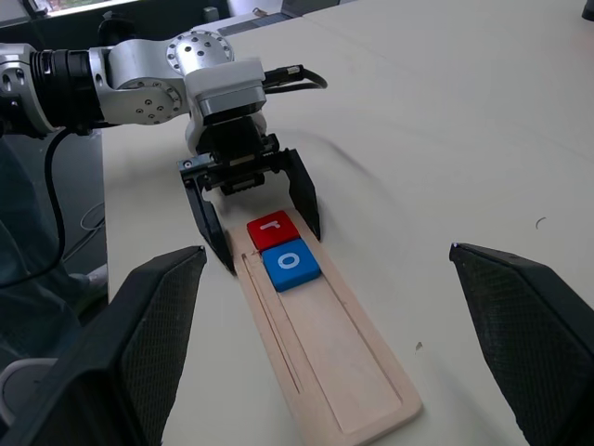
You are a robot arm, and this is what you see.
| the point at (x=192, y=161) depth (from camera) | 10.8 in. |
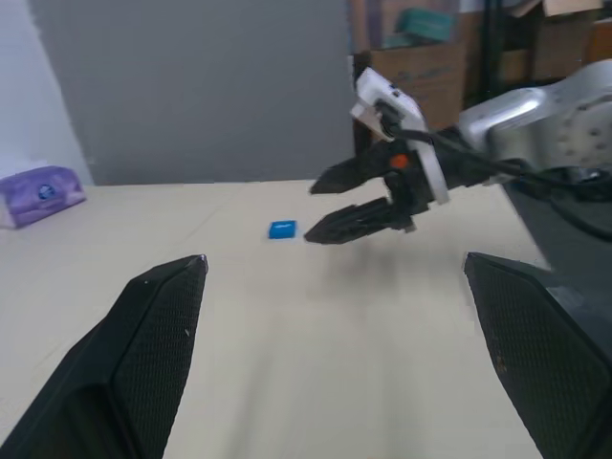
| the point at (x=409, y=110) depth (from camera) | 10.3 in. |
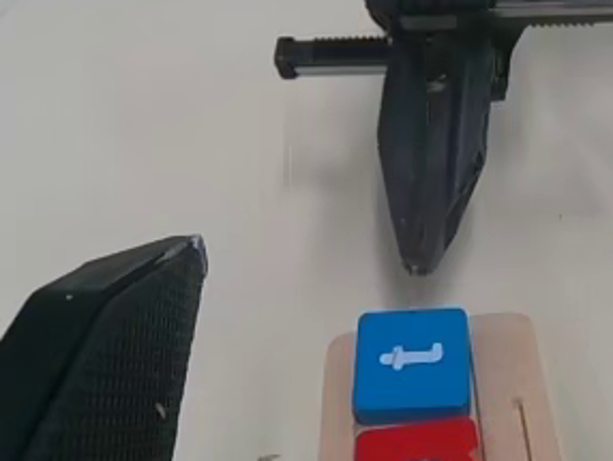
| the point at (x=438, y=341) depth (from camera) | 9.0 in. |
